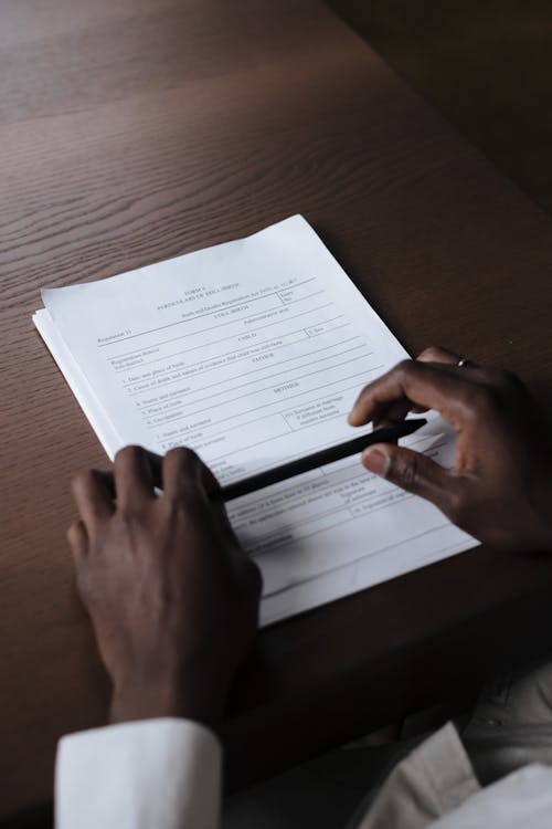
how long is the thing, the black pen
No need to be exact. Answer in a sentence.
I make the black pen about 145 mm.
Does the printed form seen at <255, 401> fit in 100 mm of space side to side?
No
